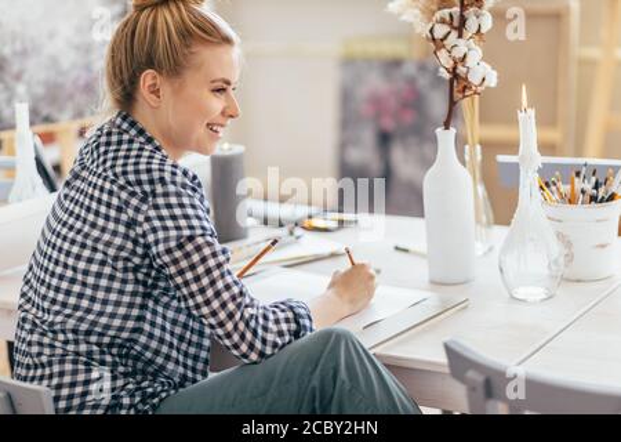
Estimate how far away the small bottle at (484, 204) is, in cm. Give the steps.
Opposite edges: (468, 145), (482, 256)
Real size ~ 23.0 cm
Apparent size = sqrt((482 - 468)**2 + (256 - 145)**2) = 112 px
Focal length ~ 1380 px
Distance = focal length * real size / apparent size = 1380 * 23.0 / 112 = 283.4 cm
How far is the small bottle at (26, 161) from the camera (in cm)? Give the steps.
Opposite edges: (27, 102), (27, 200)
Real size ~ 21.2 cm
Apparent size = 200 - 102 = 98 px
Distance = focal length * real size / apparent size = 1380 * 21.2 / 98 = 298.5 cm
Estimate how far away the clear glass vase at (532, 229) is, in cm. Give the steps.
Opposite edges: (536, 173), (511, 298)
Real size ~ 23.0 cm
Apparent size = sqrt((536 - 511)**2 + (298 - 173)**2) = 127 px
Distance = focal length * real size / apparent size = 1380 * 23.0 / 127 = 249.9 cm
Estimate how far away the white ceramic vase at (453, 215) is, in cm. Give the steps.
Opposite edges: (443, 127), (452, 284)
Real size ~ 29.7 cm
Apparent size = sqrt((452 - 443)**2 + (284 - 127)**2) = 157 px
Distance = focal length * real size / apparent size = 1380 * 29.7 / 157 = 261.1 cm
